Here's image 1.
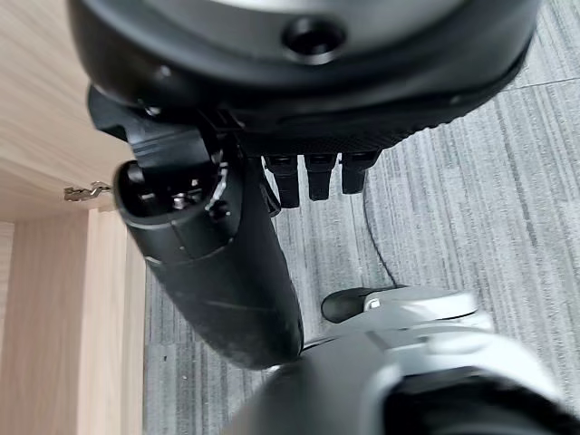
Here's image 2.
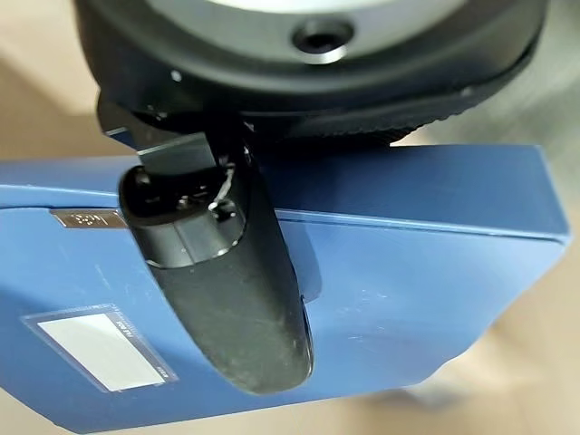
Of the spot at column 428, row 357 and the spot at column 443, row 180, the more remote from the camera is the spot at column 428, row 357.
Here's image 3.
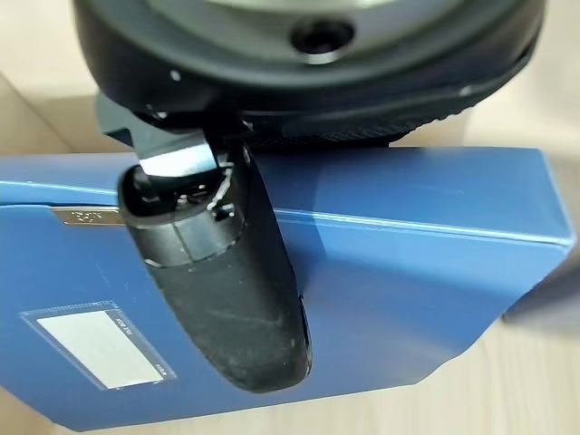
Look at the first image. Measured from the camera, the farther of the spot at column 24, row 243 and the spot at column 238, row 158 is the spot at column 24, row 243.
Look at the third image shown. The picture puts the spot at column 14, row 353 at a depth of 142 mm.
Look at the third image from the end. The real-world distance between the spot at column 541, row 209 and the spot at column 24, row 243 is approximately 1120 mm.
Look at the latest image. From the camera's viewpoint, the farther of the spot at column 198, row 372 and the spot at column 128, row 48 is the spot at column 198, row 372.
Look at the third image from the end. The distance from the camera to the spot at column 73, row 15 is 43 mm.
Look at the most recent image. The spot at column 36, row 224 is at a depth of 93 mm.
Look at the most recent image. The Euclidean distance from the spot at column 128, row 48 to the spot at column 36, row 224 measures 81 mm.
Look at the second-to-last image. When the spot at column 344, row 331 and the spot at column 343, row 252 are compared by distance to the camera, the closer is the spot at column 343, row 252.
